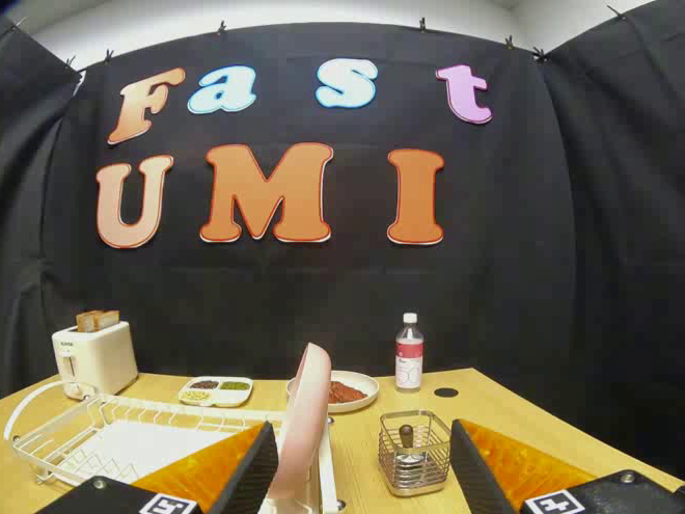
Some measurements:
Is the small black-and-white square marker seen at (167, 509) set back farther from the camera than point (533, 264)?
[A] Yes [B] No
B
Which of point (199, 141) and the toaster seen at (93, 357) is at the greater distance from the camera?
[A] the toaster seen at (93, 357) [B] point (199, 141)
B
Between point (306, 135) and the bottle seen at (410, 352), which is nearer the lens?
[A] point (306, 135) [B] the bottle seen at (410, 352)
B
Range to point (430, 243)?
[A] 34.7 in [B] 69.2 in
A
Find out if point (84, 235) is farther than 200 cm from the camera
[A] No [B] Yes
A
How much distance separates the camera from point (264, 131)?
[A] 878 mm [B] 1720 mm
A
